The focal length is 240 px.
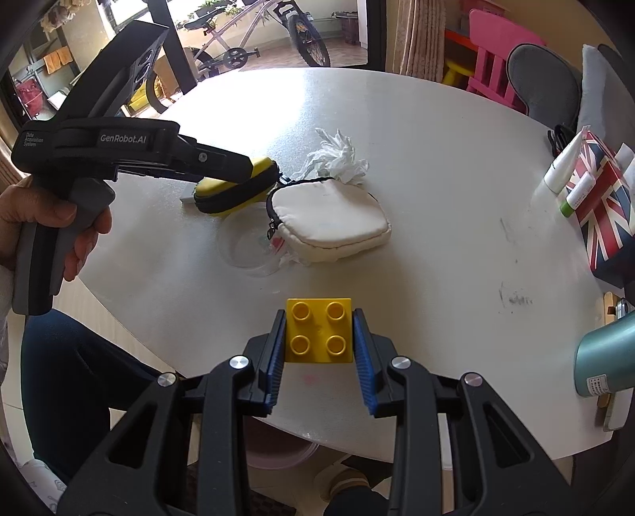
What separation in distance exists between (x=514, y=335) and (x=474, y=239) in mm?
90

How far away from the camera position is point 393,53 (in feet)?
3.183

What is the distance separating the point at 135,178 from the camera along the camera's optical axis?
0.947 feet

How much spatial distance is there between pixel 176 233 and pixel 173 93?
153.9cm

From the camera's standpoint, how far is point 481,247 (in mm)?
176

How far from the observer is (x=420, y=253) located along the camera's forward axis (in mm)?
180

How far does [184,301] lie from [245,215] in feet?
0.296

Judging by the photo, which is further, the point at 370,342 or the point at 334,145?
the point at 334,145

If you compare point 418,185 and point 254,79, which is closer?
point 418,185

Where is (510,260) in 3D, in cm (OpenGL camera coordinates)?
(17.0, -0.3, -16.6)

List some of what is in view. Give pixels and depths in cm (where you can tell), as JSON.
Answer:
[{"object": "yellow case", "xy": [234, 191], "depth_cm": 16.8}, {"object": "pink bin", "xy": [278, 449], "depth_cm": 37.8}, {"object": "yellow toy brick", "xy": [320, 335], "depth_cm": 10.8}, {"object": "cream pouch", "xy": [330, 216], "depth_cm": 16.4}, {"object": "clear plastic lid", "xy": [250, 246]}]

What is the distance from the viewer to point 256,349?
0.092 m

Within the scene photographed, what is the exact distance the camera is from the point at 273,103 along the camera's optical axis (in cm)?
32.1

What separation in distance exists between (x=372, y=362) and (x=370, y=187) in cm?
17.3

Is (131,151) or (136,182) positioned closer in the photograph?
(131,151)

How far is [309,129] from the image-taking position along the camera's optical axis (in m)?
0.271

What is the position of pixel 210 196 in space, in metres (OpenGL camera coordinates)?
(-0.083, 0.046, -0.170)

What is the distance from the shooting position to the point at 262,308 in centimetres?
17.4
